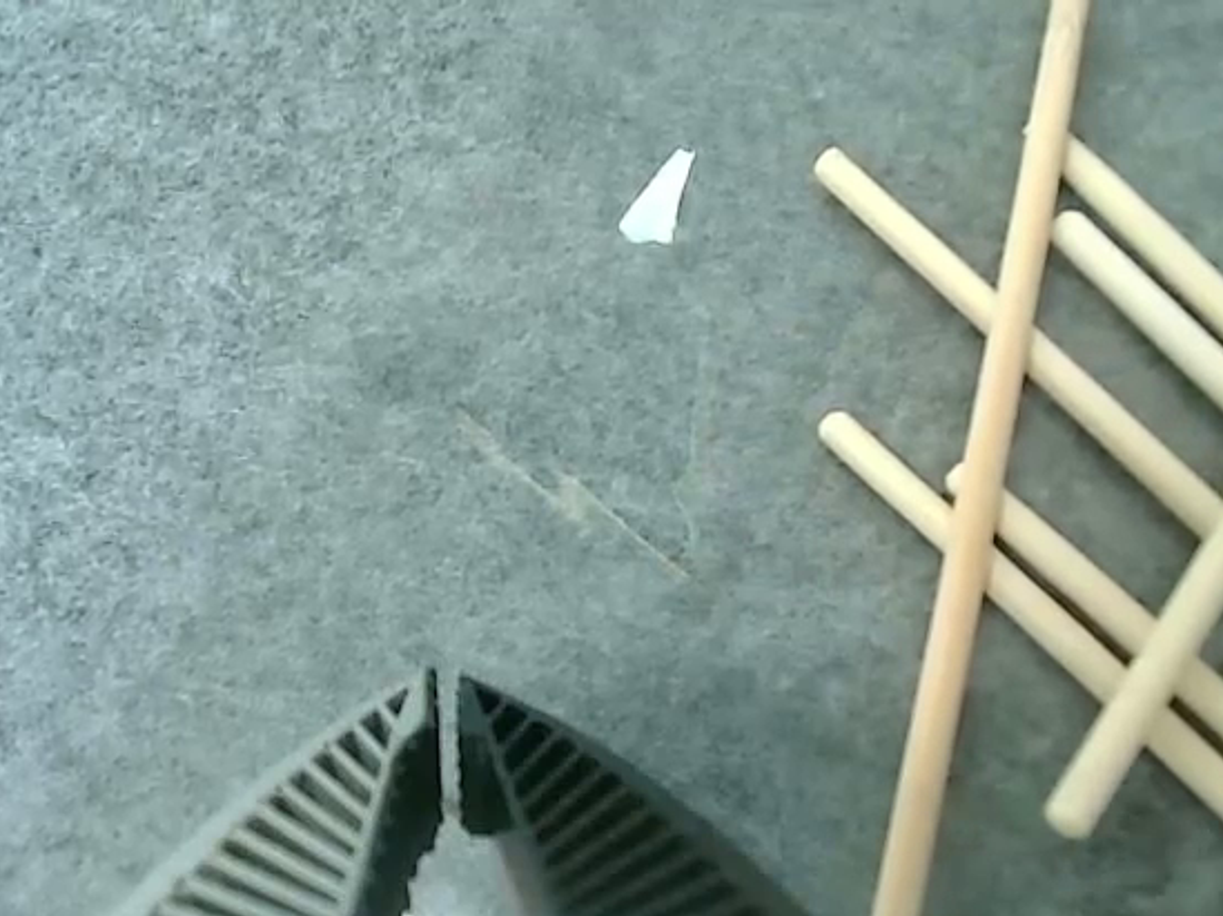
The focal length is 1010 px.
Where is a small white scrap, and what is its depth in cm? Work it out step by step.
Pixel: (660, 201)
Edges: (643, 243), (664, 161)
Span in pixels = √((664 − 643)² + (243 − 161)²) = 85 px
Physical span ≈ 1.3 cm
Distance = focal length × physical span / span in pixels = 1010 × 1.3 / 85 = 15.4 cm
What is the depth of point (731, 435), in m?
0.145
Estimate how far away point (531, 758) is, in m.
0.108
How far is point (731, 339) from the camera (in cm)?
14.6
